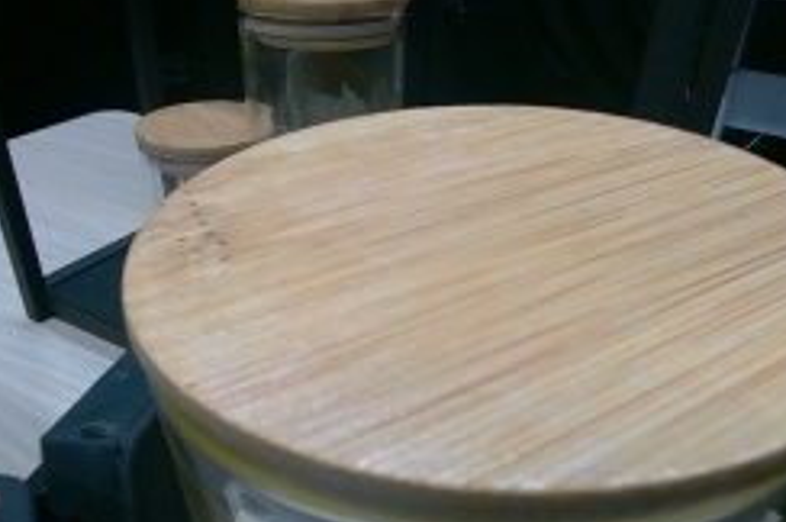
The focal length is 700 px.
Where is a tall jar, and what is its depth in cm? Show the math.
Location: (320, 27)
Edge pixels: (244, 59), (405, 45)
Apparent size = √((405 - 244)² + (59 - 45)²) = 162 px
Physical size ≈ 6.3 cm
Depth = focal length · physical size / apparent size = 700 · 6.3 / 162 = 27.2 cm
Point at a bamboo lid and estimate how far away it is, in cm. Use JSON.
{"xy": [191, 130], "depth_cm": 32.3}
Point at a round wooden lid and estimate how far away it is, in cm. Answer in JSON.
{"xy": [513, 323], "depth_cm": 6.1}
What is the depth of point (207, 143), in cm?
31.1
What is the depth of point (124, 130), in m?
0.629
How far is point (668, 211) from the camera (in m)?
0.078
